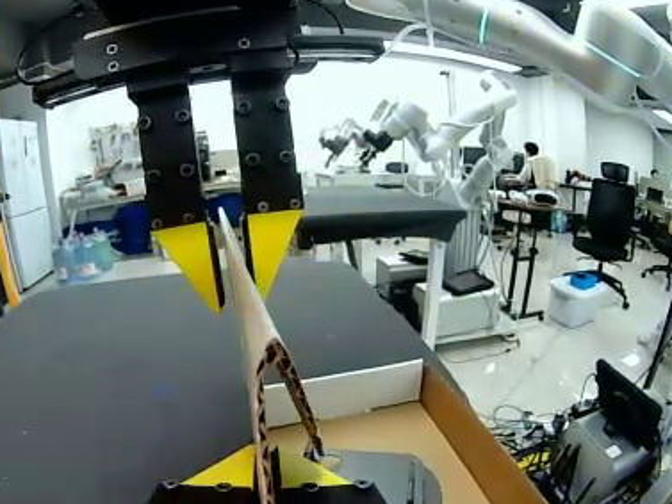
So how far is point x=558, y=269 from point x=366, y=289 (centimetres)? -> That's roughly 350.3cm.
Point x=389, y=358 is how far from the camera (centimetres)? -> Looks like 37.2cm.
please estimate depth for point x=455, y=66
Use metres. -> Roughly 4.928m.
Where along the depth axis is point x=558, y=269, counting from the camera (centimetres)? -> It's about 330.2cm away.
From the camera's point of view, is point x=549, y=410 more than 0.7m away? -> yes
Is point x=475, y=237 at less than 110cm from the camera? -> no
